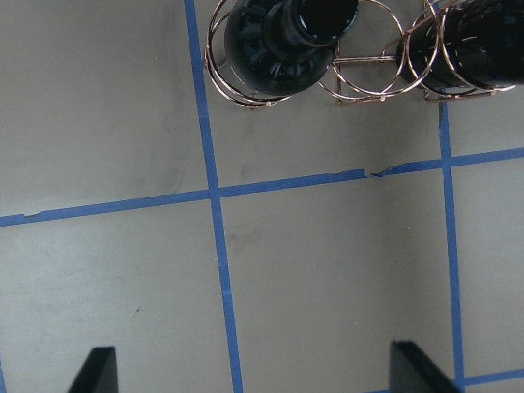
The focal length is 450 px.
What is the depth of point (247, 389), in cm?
47.2
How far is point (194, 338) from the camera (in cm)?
46.4
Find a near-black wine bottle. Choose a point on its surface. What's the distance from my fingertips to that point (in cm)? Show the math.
Where the fingertips would meet: at (250, 353), depth ~ 16.0 cm
Near-black wine bottle: at (286, 25), depth ~ 20.9 cm
Ahead = object depth - fingertip depth = 20.9 - 16.0 = 4.9 cm
Right of the fingertips ~ 2.0 cm
Down from the fingertips ~ -13.5 cm
Straight-line distance = sqrt(ahead**2 + right**2 + down**2) = sqrt(4.9**2 + 2.0**2 + (-13.5)**2) = 14.5 cm
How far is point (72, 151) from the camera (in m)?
0.44
